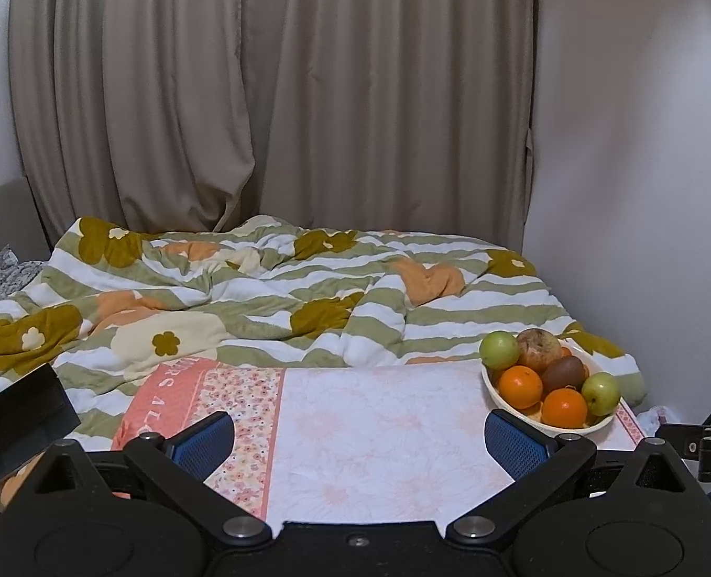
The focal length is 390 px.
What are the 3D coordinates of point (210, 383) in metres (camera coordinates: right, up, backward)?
(-0.194, -0.123, -0.487)

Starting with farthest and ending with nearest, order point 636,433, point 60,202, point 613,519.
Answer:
point 60,202 → point 636,433 → point 613,519

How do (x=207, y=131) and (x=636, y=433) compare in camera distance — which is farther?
(x=207, y=131)

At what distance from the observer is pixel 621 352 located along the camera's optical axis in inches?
27.23

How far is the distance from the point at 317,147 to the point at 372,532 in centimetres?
156.3

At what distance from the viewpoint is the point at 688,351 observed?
2.254 ft

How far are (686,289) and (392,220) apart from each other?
115.9cm

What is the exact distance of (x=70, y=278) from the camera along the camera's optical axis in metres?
0.973

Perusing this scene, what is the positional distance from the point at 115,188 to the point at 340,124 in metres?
0.947

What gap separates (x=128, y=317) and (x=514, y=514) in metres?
1.016

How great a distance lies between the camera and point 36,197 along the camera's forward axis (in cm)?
125.0

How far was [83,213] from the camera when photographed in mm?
1365

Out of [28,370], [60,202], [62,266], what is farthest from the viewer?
[60,202]

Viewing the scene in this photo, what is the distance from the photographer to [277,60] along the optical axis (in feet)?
4.157

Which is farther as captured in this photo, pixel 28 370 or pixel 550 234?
pixel 550 234

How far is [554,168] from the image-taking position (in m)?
1.269

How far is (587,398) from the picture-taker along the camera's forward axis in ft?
1.330

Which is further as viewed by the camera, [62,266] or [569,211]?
[569,211]

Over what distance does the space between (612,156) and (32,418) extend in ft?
5.436

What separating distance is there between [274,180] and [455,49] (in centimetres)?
88.6

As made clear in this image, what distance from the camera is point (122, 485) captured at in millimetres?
82

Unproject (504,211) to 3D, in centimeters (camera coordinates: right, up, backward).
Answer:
(63.8, 34.1, -158.7)

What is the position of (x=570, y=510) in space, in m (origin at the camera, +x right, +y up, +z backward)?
(0.041, -0.041, -0.057)
